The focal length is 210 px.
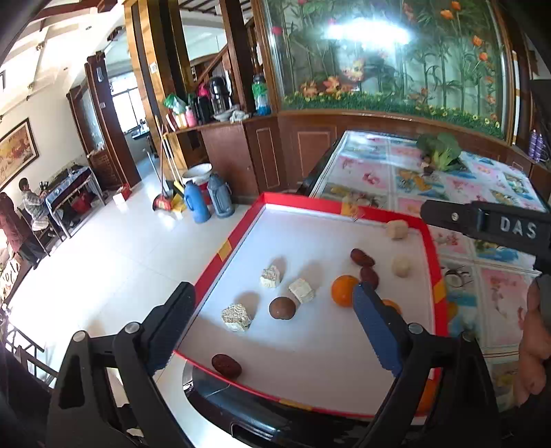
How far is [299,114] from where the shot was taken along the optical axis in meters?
1.28

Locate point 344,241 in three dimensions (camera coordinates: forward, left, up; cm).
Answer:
(27.1, -9.6, -1.9)

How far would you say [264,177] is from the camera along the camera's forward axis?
1.63m

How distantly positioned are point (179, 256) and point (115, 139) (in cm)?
261.0

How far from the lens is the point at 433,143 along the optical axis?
39.0 centimetres

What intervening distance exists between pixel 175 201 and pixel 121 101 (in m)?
3.77

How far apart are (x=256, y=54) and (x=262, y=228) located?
5.351 feet

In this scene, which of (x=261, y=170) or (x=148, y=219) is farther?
(x=148, y=219)

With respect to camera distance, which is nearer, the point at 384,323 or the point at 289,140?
the point at 384,323

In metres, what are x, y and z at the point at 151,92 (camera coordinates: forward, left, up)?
(1.474, 1.159, 1.284)

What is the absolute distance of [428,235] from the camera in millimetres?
233

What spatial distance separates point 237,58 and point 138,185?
2.67 meters

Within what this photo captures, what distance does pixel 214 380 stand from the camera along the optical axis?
15.7cm

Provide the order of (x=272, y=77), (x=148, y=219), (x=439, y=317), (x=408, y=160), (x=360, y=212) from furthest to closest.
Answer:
(x=148, y=219) → (x=272, y=77) → (x=408, y=160) → (x=360, y=212) → (x=439, y=317)

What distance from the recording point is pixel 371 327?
77 mm

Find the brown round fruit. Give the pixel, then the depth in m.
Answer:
[282, 307], 0.190 m

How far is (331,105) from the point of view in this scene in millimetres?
1203

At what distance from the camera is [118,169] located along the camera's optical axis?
271.8 centimetres
